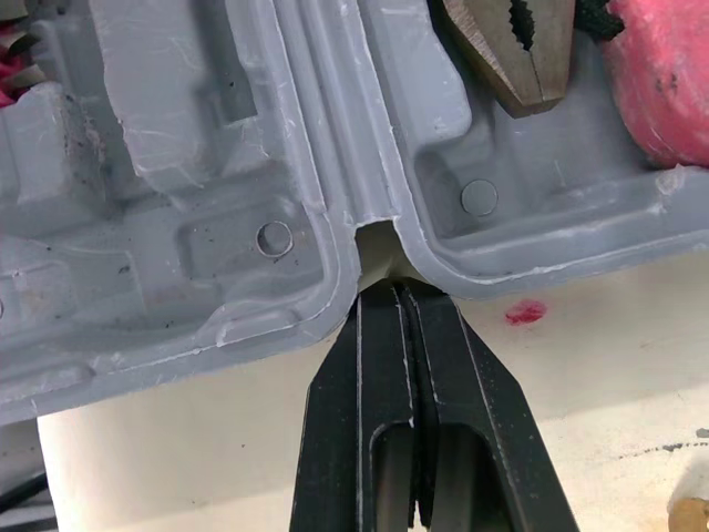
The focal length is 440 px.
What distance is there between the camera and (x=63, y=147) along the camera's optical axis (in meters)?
0.102

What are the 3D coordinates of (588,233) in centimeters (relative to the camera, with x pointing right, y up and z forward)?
(4.5, 0.6, 8.2)

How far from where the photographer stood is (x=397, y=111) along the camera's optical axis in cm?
8.5

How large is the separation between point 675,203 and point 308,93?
0.073 m

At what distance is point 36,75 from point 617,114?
0.156 m

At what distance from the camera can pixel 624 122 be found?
0.104 m

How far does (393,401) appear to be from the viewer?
0.060m

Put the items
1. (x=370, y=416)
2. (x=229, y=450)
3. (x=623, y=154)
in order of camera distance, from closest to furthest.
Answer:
(x=370, y=416) → (x=623, y=154) → (x=229, y=450)

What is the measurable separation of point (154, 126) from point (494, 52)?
0.263ft

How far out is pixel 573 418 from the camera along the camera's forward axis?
0.411 ft

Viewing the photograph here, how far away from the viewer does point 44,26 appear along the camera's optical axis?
121 mm

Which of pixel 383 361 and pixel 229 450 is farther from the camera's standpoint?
pixel 229 450

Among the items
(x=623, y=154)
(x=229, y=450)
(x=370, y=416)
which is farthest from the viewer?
(x=229, y=450)

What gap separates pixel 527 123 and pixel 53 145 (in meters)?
0.116

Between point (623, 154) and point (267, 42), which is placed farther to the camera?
point (623, 154)

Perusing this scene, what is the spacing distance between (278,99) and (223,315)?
0.045 meters

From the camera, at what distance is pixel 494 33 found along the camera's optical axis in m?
0.099

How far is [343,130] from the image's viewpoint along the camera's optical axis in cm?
8.3

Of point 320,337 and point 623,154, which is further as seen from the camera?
point 623,154

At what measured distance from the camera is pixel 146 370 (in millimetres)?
84

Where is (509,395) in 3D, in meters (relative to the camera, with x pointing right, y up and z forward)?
(0.022, -0.018, 0.062)

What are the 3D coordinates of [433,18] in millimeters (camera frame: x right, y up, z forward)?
(18, 59, 102)
